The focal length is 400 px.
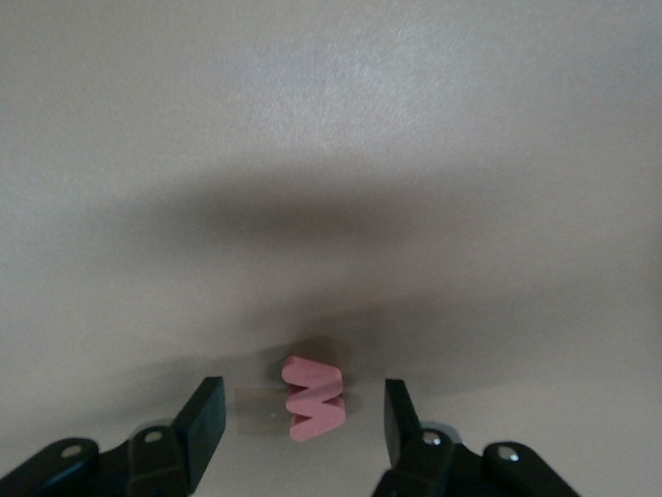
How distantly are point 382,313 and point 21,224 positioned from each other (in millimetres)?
148

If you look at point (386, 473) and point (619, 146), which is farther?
point (619, 146)

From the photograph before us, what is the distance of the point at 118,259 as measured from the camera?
160 millimetres

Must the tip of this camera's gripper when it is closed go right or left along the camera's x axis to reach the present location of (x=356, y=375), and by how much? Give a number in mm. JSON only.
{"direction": "right", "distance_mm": 20}

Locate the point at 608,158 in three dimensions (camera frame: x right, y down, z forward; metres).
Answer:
(0.103, -0.034, 0.149)

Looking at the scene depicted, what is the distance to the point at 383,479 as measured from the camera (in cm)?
9.0

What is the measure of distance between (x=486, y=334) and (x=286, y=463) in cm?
10.6

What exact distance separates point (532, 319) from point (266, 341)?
110mm

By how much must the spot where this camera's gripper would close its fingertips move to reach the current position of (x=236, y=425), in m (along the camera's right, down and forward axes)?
(-0.032, 0.017, 0.012)

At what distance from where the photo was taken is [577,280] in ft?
0.52

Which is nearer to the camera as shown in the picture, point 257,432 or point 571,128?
point 571,128

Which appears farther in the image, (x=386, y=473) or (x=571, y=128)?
(x=571, y=128)

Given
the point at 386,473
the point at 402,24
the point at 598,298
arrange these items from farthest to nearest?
the point at 598,298, the point at 402,24, the point at 386,473

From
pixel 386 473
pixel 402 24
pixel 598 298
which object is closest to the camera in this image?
pixel 386 473

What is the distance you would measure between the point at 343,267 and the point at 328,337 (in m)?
0.03

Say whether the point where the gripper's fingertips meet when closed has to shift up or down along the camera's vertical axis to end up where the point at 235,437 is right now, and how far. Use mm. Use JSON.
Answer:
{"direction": "down", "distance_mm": 24}

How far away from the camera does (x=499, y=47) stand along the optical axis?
0.14 metres

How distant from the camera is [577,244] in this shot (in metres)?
0.16

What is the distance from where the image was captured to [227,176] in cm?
15.2

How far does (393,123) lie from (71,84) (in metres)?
0.12

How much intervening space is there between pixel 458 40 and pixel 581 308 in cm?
11.5

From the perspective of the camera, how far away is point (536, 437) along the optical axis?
0.17 meters

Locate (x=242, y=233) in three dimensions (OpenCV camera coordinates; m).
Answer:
(-0.036, -0.007, 0.157)

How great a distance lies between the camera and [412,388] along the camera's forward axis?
17.1 centimetres

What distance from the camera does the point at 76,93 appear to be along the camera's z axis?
0.480 ft

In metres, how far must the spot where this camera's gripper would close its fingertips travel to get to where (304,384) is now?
0.005

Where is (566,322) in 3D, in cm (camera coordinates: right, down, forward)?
(9.6, 3.0, 16.3)
